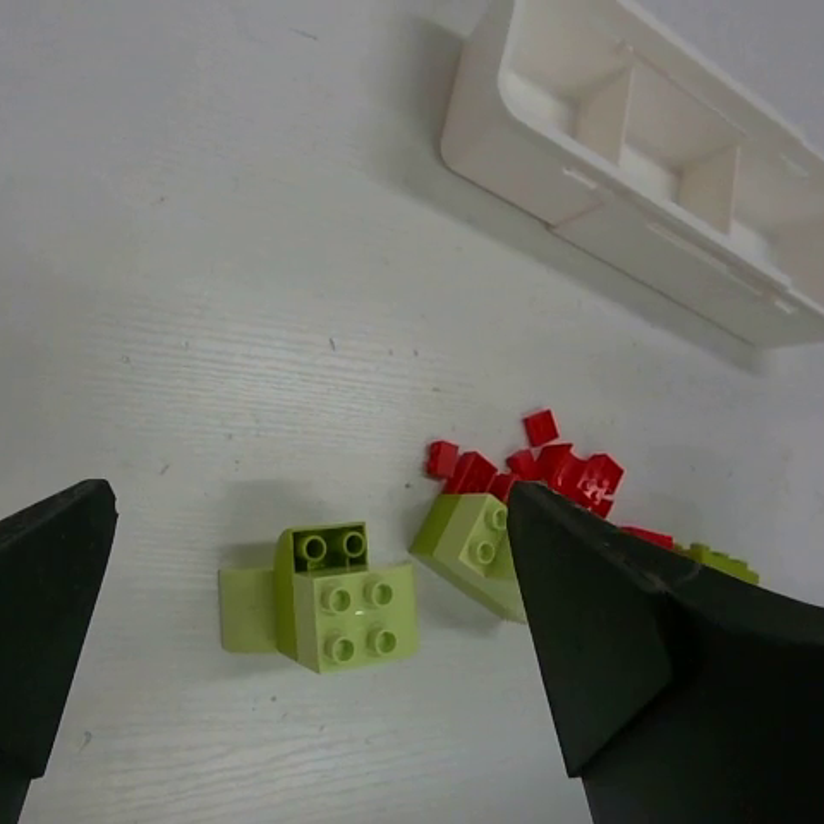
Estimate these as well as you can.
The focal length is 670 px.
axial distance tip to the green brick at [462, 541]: 52 millimeters.
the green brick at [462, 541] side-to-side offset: Right 54 millimeters.
